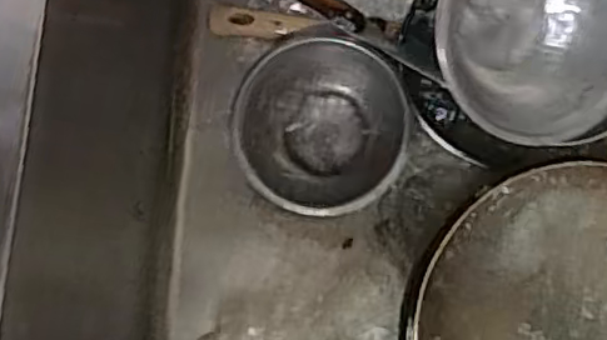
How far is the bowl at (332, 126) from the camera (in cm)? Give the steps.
Endpoints: (231, 126), (411, 126)
True size ≈ 15.7 cm
Size in the image = 411 − 231 = 180 px
Focal length ≈ 790 px
Depth = focal length × true size ÷ size in the image = 790 × 15.7 ÷ 180 = 68.9 cm
